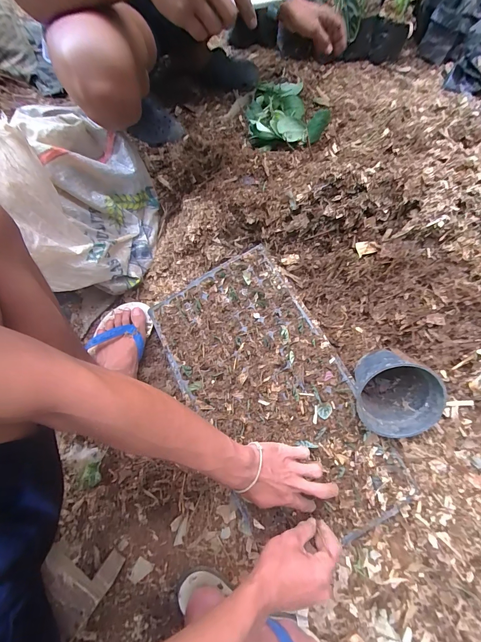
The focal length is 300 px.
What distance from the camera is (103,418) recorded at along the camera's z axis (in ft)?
0.949

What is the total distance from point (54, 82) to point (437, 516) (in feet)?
4.654

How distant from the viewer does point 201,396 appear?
56.1 centimetres

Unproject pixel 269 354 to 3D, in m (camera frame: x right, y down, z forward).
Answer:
(0.054, 0.062, 0.570)

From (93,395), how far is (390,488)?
473mm

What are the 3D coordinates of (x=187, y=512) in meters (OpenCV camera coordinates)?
(-0.095, 0.345, 0.547)

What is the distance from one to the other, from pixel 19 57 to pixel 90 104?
0.708 meters

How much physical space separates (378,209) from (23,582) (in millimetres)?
743

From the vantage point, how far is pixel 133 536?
560mm

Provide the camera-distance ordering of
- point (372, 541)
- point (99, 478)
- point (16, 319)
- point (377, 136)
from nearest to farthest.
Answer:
point (16, 319)
point (372, 541)
point (99, 478)
point (377, 136)

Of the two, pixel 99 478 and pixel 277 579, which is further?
pixel 99 478

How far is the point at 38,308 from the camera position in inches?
12.69

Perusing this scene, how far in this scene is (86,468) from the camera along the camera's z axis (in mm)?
582

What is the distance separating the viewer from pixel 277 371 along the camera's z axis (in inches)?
22.04

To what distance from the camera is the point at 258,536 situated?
0.492 m

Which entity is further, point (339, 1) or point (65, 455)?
point (339, 1)

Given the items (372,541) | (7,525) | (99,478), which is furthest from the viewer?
(99,478)

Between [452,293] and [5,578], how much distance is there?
27.93 inches

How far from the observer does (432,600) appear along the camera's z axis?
1.631 ft

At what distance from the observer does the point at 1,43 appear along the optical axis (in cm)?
87.8

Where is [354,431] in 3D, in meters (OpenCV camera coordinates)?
(0.193, 0.187, 0.514)

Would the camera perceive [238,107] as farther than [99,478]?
Yes

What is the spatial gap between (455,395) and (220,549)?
488mm
